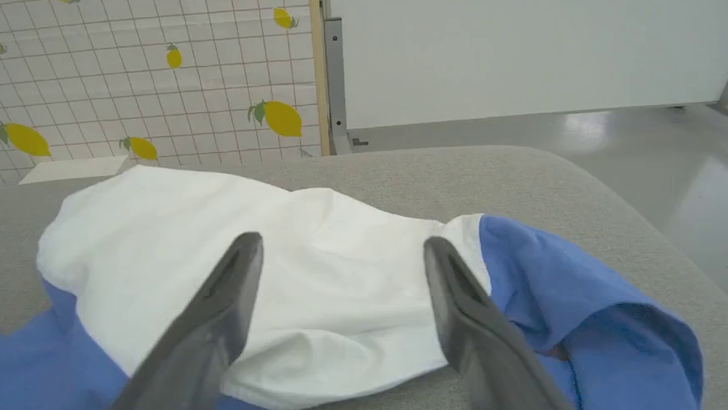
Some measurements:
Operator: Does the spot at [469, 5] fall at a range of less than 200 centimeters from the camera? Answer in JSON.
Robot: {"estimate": true}
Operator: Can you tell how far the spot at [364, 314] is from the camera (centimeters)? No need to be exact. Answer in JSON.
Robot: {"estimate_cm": 22}
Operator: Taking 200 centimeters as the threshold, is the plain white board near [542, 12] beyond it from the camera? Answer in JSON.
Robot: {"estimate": false}
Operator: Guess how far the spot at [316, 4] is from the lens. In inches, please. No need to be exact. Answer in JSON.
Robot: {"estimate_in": 31}
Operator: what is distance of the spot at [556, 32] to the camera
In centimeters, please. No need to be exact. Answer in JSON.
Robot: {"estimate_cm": 105}
